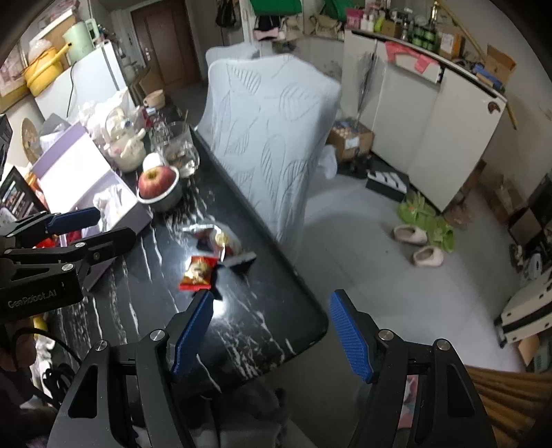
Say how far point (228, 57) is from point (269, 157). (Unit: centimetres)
About 66.8 centimetres, straight-line.
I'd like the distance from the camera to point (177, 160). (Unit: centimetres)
40.2 centimetres from the camera.
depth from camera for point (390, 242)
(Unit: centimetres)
The camera is 113.5 centimetres from point (390, 242).
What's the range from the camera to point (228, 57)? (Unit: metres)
0.677 metres from the camera.
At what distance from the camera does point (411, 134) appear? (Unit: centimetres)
Roughly 106.9 centimetres from the viewpoint.
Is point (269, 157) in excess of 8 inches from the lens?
Yes.
